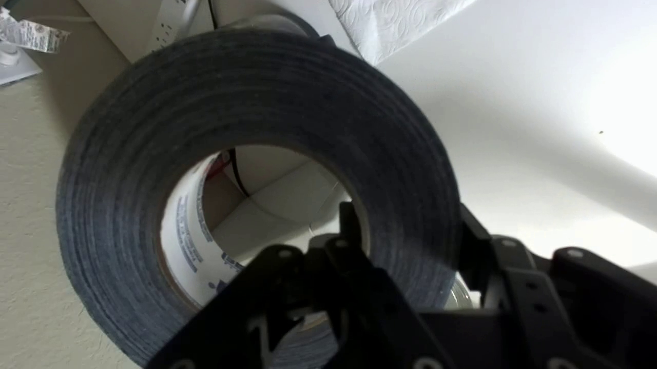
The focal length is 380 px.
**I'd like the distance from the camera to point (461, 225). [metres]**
Seen from the camera, point (461, 225) lies at a depth of 0.143 m.

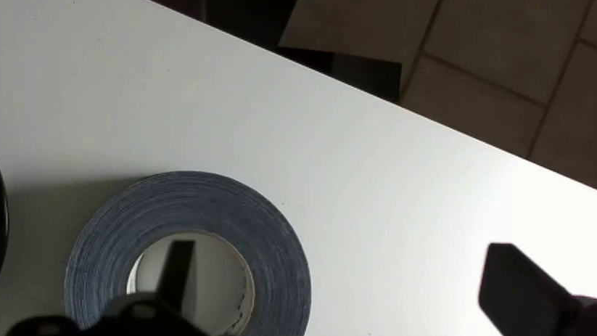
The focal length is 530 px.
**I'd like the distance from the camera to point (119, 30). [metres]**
Seen from the camera, point (119, 30) lies at a depth of 0.374 m.

